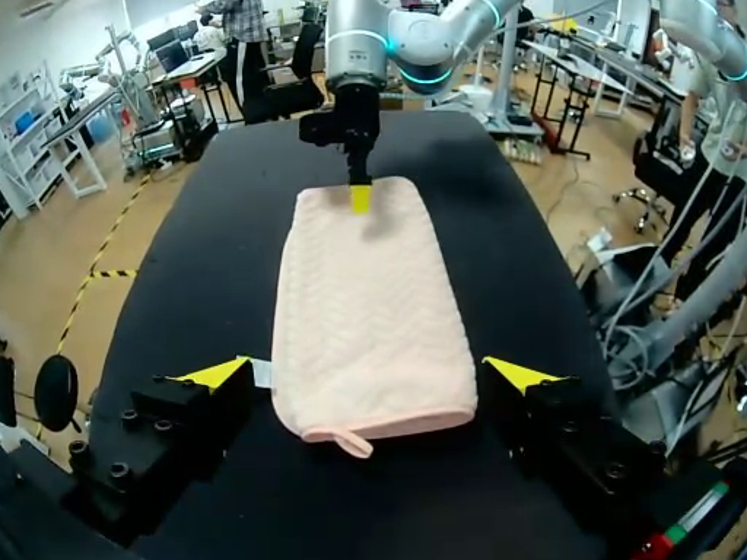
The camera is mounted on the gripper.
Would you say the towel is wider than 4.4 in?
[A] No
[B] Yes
B
